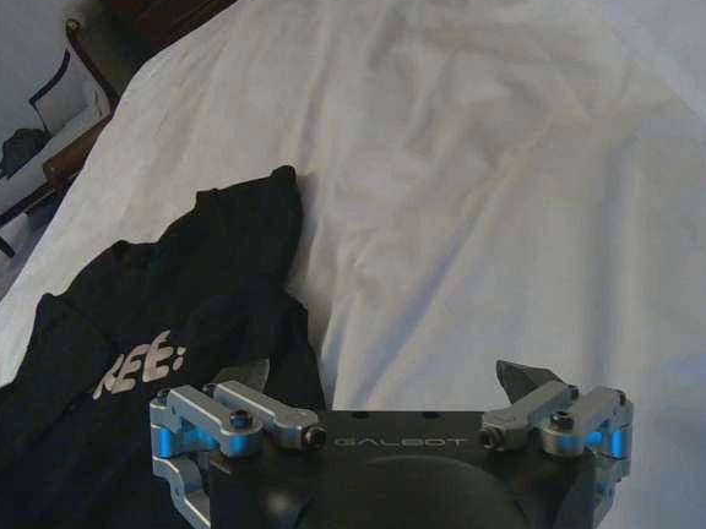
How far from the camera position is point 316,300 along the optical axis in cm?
41.5

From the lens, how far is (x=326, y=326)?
0.386 m

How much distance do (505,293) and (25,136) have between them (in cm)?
419.8

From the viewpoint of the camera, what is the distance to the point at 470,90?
458mm

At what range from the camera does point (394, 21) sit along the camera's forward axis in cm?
62.1

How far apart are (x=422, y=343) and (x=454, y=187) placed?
0.456 feet

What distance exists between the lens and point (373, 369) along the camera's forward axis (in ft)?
1.078

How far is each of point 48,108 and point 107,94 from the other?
105.3cm

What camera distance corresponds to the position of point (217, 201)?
594mm

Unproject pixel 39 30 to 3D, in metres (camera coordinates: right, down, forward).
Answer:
(-2.093, -1.572, 3.203)

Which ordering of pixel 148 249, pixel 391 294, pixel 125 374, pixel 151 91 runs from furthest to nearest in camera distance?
1. pixel 151 91
2. pixel 148 249
3. pixel 125 374
4. pixel 391 294

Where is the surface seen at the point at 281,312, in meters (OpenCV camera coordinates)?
(-0.057, 0.039, 0.387)

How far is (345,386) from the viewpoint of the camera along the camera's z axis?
0.334 m

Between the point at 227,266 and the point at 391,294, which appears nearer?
the point at 391,294

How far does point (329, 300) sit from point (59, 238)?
0.752 metres

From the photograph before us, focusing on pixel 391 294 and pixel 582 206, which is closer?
pixel 582 206

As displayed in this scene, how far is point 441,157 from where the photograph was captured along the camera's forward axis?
422 mm
